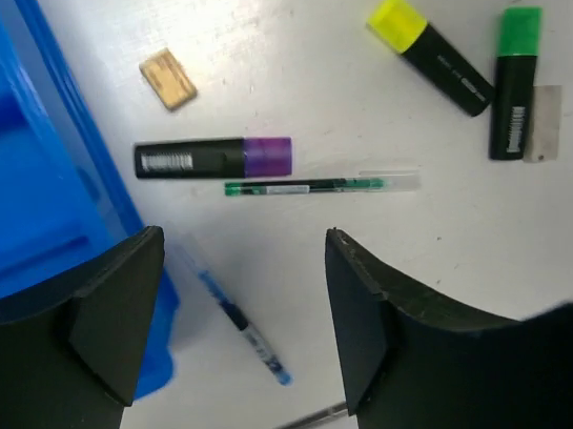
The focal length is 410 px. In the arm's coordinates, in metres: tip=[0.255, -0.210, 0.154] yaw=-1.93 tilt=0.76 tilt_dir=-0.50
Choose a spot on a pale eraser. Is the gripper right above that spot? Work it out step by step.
Pale eraser: pixel (541, 148)
Where the gripper would land: (224, 187)
Gap right in the picture ≈ 0.231 m
Gap up in the picture ≈ 0.026 m
Picture right, in the arm's axes = (cos(yaw), sin(yaw)) = (cos(-1.93), sin(-1.93)) = (-0.352, -0.936)
Picture up, in the arm's axes = (-sin(yaw), cos(yaw)) = (0.936, -0.352)
Move = gap right * picture right + gap up * picture up = 0.231 * (-0.352, -0.936) + 0.026 * (0.936, -0.352) = (-0.057, -0.225) m
Target = tip + move = (0.255, -0.210) + (-0.057, -0.225) = (0.198, -0.435) m
Distance to move = sqrt((-0.057)^2 + (-0.225)^2) = 0.232 m
Lined up (within 0.02 m)? 0.232 >= 0.02, so no
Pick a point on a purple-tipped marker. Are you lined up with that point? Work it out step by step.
Purple-tipped marker: pixel (261, 157)
Where the gripper would land: (224, 187)
Gap right in the picture ≈ 0.024 m
Gap up in the picture ≈ 0.021 m
Picture right, in the arm's axes = (cos(yaw), sin(yaw)) = (cos(-1.93), sin(-1.93)) = (-0.352, -0.936)
Picture up, in the arm's axes = (-sin(yaw), cos(yaw)) = (0.936, -0.352)
Move = gap right * picture right + gap up * picture up = 0.024 * (-0.352, -0.936) + 0.021 * (0.936, -0.352) = (0.011, -0.030) m
Target = tip + move = (0.255, -0.210) + (0.011, -0.030) = (0.266, -0.240) m
Distance to move = sqrt(0.011^2 + (-0.030)^2) = 0.032 m
Lined up (within 0.02 m)? 0.032 >= 0.02, so no
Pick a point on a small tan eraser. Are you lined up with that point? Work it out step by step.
Small tan eraser: pixel (165, 75)
Where the gripper would land: (224, 187)
Gap right in the picture ≈ -0.037 m
Gap up in the picture ≈ 0.075 m
Picture right, in the arm's axes = (cos(yaw), sin(yaw)) = (cos(-1.93), sin(-1.93)) = (-0.352, -0.936)
Picture up, in the arm's axes = (-sin(yaw), cos(yaw)) = (0.936, -0.352)
Move = gap right * picture right + gap up * picture up = -0.037 * (-0.352, -0.936) + 0.075 * (0.936, -0.352) = (0.083, 0.008) m
Target = tip + move = (0.255, -0.210) + (0.083, 0.008) = (0.338, -0.202) m
Distance to move = sqrt(0.083^2 + 0.008^2) = 0.083 m
Lined up (within 0.02 m)? 0.083 >= 0.02, so no
